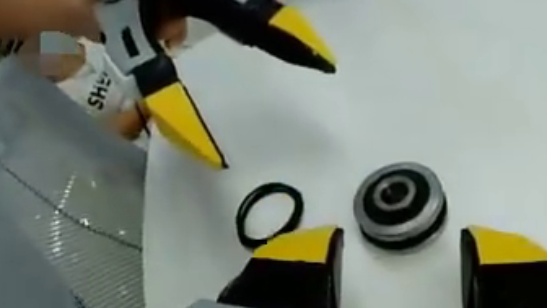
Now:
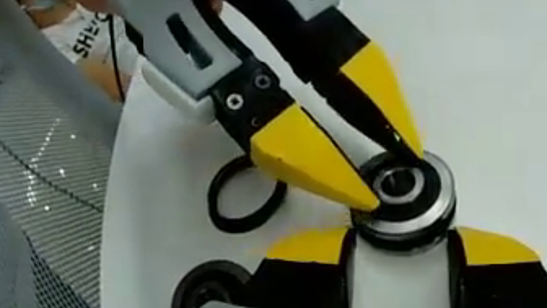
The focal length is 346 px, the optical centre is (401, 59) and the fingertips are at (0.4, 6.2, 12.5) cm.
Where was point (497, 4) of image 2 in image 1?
[480, 15]
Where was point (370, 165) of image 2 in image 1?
[370, 179]
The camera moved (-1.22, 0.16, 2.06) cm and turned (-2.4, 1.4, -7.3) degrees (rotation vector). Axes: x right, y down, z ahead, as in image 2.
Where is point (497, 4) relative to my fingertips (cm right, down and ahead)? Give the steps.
Match in image 1: (480, 15)
Lens distortion: too large to triangulate
Depth ≈ 28.2 cm
Right of the camera ≈ 8.1 cm
Down from the camera ≈ -4.7 cm
From the fingertips = (right, down, depth) − fingertips = (8.1, -4.7, 28.2) − (0.4, 6.2, 12.5) = (7.7, -10.9, 15.7) cm
If I closed now, would that point be between the fingertips? no
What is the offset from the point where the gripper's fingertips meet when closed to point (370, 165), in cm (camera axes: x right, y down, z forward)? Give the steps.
Match in image 1: (370, 179)
Lens distortion: small
Without the rotation = (370, 179) rotated by (2.4, -1.4, 7.3) degrees = (348, 158)
Parallax in x = 348 − 370 = -22 px
Pixels from centre = 348 − 401 = -53 px
Depth = (focal length × move right − pixels from centre × move ahead) / parallax = (346 × (-1.22) − (-53) × 2.06) / (-22) = (-422.12 − (-109.18)) / (-22) = -312.94 / (-22) = 14.2 cm
Right of the camera ≈ -1.3 cm
Down from the camera ≈ 4.5 cm
From the fingertips = (right, down, depth) − fingertips = (-1.3, 4.5, 14.2) − (0.4, 6.2, 12.5) = (-1.7, -1.7, 1.7) cm
If I closed now, would that point be between the fingertips? no
